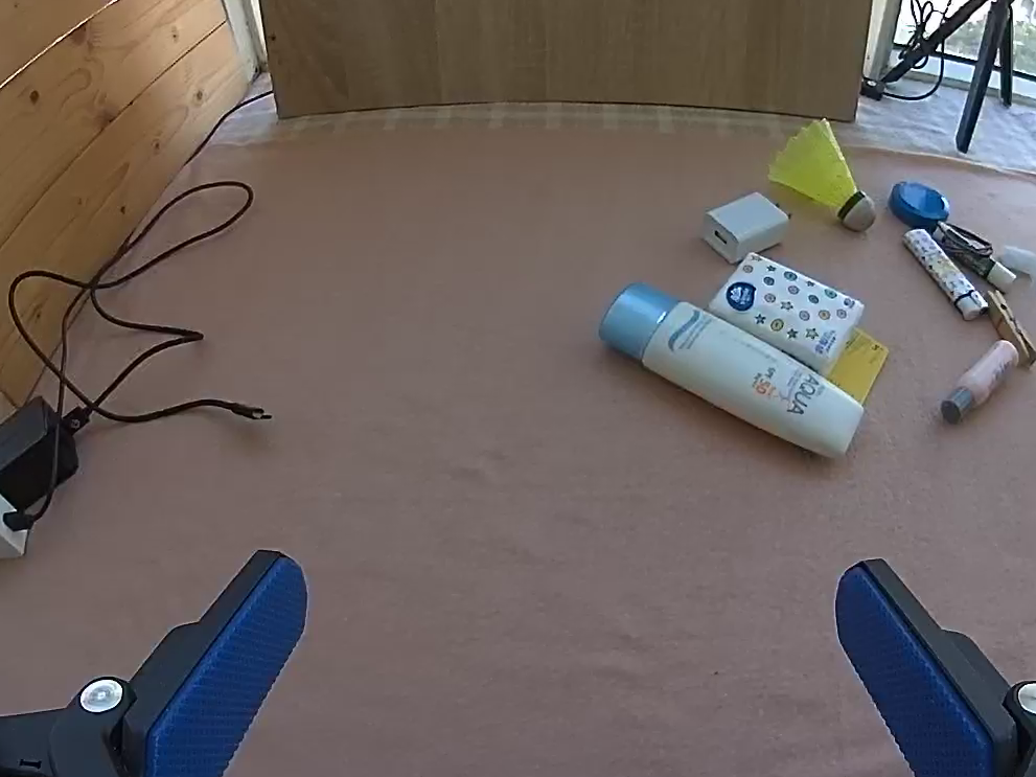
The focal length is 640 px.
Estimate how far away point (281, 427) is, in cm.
32.9
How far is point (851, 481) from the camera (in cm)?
30.2
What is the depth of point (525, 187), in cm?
46.1
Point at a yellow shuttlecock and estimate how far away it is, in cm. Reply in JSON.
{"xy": [809, 162], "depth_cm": 41.6}
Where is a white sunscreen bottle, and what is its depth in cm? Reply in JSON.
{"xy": [687, 346], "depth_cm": 32.5}
